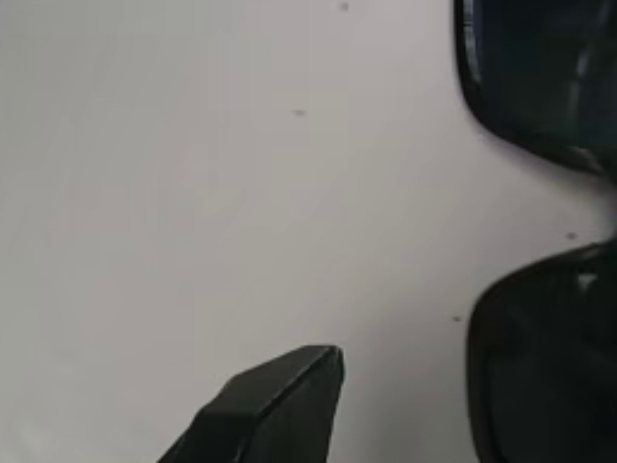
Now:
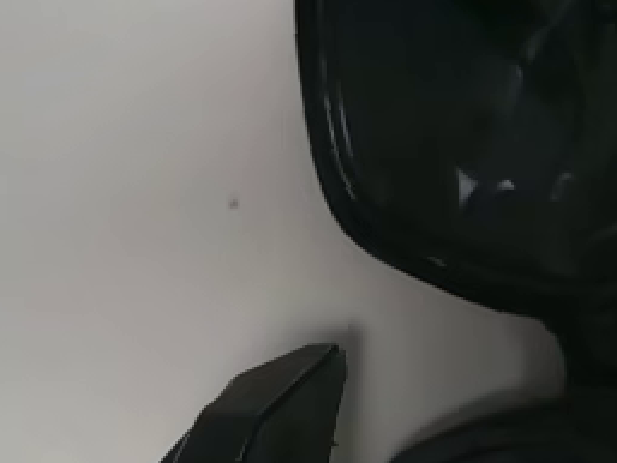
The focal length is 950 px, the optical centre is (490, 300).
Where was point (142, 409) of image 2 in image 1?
[219, 239]
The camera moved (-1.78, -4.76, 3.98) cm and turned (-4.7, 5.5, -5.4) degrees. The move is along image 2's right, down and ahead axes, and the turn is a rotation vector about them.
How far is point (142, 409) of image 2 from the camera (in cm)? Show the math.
Match in image 1: (219, 239)
Lens distortion: small
Corrected for the turn = (219, 239) rotated by (4.7, -5.5, 5.4) degrees = (125, 126)
Disparity in y = 126 - 409 = -283 px
Pixels from centre = 126 - 300 = -174 px
Depth = (focal length * move down - pixels from centre * move ahead) / disparity = (950 * (-4.76) - (-174) * 3.98) / (-283) = (-4522 - (-692.52)) / (-283) = -3829.48 / (-283) = 13.5 cm
